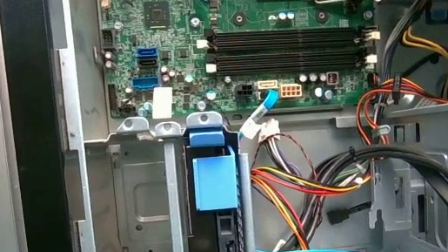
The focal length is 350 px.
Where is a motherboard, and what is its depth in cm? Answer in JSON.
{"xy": [205, 30], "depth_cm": 28.8}
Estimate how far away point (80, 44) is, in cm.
23.5
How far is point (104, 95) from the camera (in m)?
0.30
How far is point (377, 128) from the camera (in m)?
0.30
